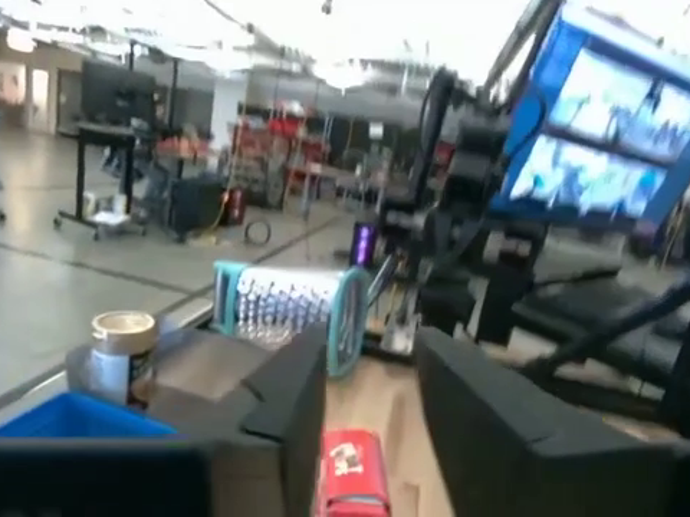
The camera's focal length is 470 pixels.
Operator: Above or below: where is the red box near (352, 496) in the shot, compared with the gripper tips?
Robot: below
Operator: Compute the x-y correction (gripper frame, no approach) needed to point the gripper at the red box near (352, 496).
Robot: right: 0.3 centimeters and down: 17.8 centimeters
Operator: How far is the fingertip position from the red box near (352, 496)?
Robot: 21.6 centimeters
